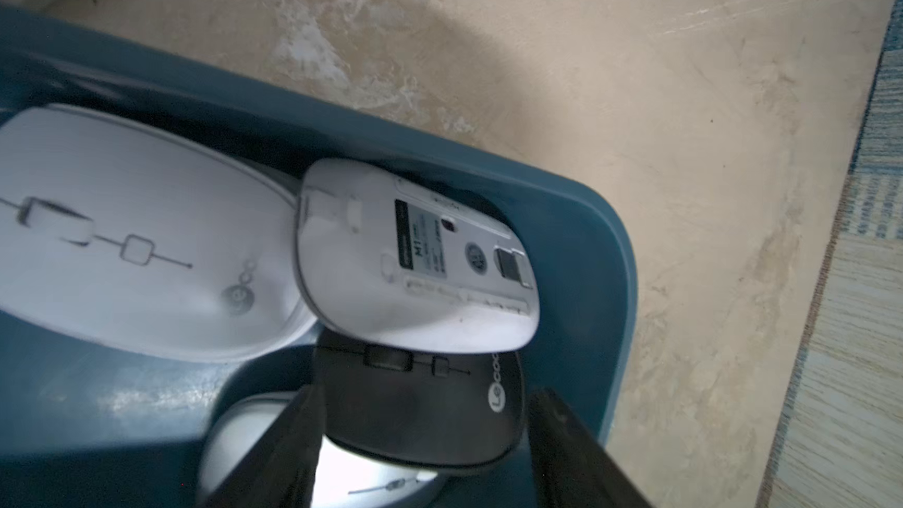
Q1. In the camera on the hand, the overturned white mouse seen at (x=412, y=253) is how much up or down from the gripper center line? Use centimetres. Return JSON. Count up as positive.
A1. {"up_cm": 2.6}

Q2. What's the approach-axis offset to the black mouse seen at (x=416, y=411) from the fingertips? Use centimetres. Return JSON.
A2. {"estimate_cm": 1.4}

Q3. Report the depth value at the overturned white mouse seen at (x=412, y=253). Use centimetres. Return JSON.
A3. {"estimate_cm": 10.9}

Q4. Give the two-axis move, ignoring depth, that centers the gripper on the black mouse seen at (x=416, y=411). Use centimetres. Return JSON. Count right and up as positive.
A4. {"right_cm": -0.5, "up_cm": -2.4}

Q5. How much left-right adjustment before the fingers are lined up with the overturned white mouse seen at (x=412, y=253)? Use centimetres. Return JSON. Count right as positive.
A5. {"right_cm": -0.6}

